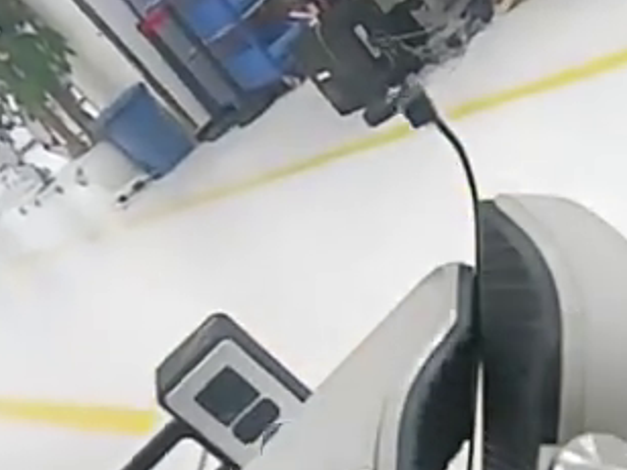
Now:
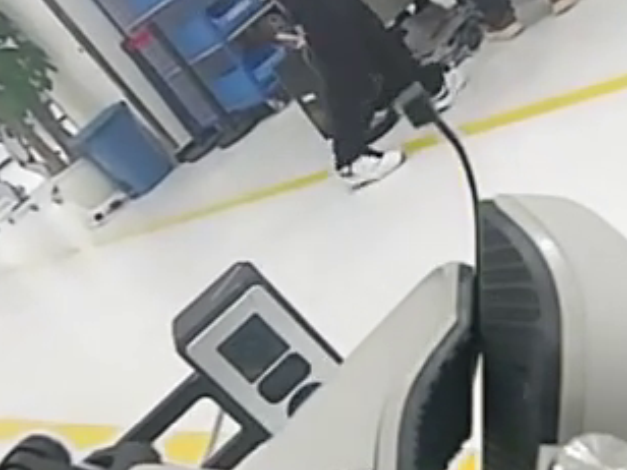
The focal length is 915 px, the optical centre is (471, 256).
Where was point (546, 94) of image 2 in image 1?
[558, 68]
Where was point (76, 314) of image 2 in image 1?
[103, 294]
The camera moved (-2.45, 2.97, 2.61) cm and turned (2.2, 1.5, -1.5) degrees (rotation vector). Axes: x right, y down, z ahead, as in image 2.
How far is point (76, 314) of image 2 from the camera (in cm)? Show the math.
Same point in image 1: (103, 294)
Lens distortion: small
With the camera's turn undone = (103, 294) rotated by (-2.2, -1.5, 1.5) degrees = (73, 320)
Shift in y = 320 - 314 = 6 px, too small to triangulate
Depth by eye ≈ 401.4 cm
